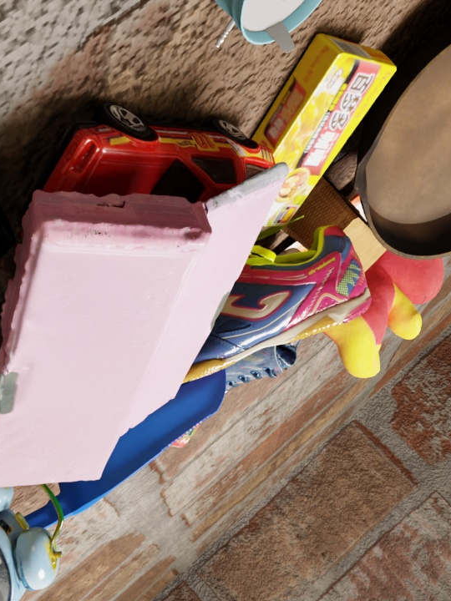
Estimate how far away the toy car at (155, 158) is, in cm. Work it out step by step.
Endpoints: (59, 145), (274, 165)
Physical size ≈ 12.8 cm
Apparent size = √((274 − 59)² + (165 − 145)²) = 216 px
Focal length ≈ 770 px
Distance = focal length × physical size ÷ apparent size = 770 × 12.8 ÷ 216 = 45.6 cm
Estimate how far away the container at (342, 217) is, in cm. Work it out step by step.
Endpoints: (303, 203), (369, 267)
Physical size ≈ 8.6 cm
Apparent size = √((369 − 303)² + (267 − 203)²) = 92 px
Distance = focal length × physical size ÷ apparent size = 770 × 8.6 ÷ 92 = 72.0 cm
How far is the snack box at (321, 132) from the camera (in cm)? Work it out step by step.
Endpoints: (381, 53), (265, 227)
Physical size ≈ 15.4 cm
Apparent size = √((381 − 265)² + (227 − 53)²) = 209 px
Distance = focal length × physical size ÷ apparent size = 770 × 15.4 ÷ 209 = 56.7 cm
